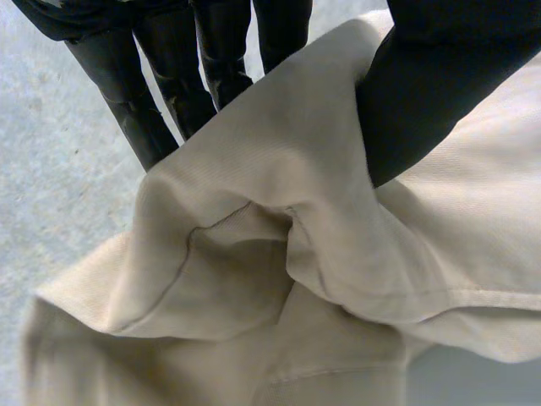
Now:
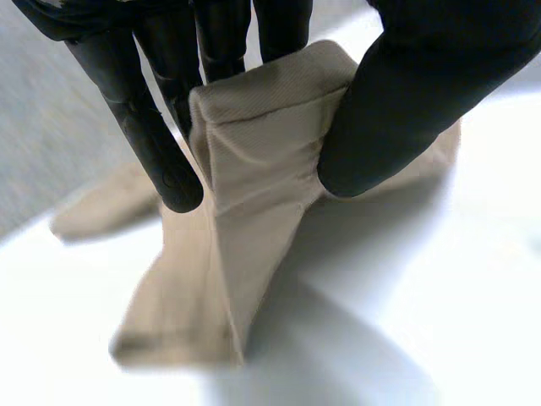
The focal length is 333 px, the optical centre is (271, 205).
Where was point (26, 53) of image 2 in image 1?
[107, 192]
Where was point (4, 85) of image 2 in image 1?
[87, 226]
